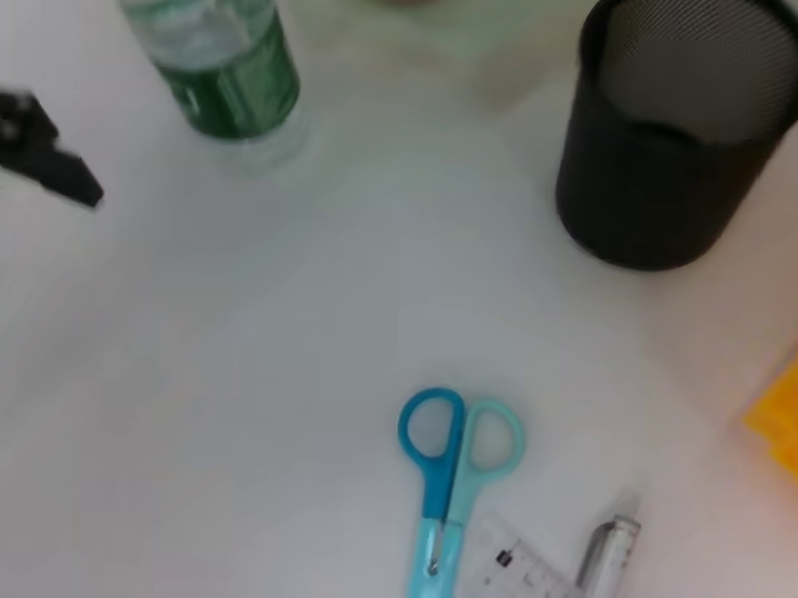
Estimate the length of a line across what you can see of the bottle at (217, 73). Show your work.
Actual size ≈ 5.4 cm
Endpoints: (171, 89), (289, 51)
Size in the image = √((289 − 171)² + (89 − 51)²) = 124 px
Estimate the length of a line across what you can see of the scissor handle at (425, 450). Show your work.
Actual size ≈ 2.3 cm
Endpoints: (403, 447), (457, 456)
Size in the image = √((457 − 403)² + (456 − 447)²) = 55 px
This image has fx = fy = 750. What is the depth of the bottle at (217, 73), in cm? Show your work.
Distance = focal length × actual size ÷ size in the image = 750 × 5.4 ÷ 124 = 32.7 cm
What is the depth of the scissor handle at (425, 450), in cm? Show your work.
Distance = focal length × actual size ÷ size in the image = 750 × 2.3 ÷ 55 = 31.4 cm
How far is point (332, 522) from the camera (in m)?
0.303
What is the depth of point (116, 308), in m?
0.348
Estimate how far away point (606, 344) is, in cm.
32.6
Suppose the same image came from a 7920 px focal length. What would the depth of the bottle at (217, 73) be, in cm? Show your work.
Distance = focal length × actual size ÷ size in the image = 7920 × 5.4 ÷ 124 = 344.9 cm
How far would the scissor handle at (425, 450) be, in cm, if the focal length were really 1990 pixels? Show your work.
Distance = focal length × actual size ÷ size in the image = 1990 × 2.3 ÷ 55 = 83.2 cm
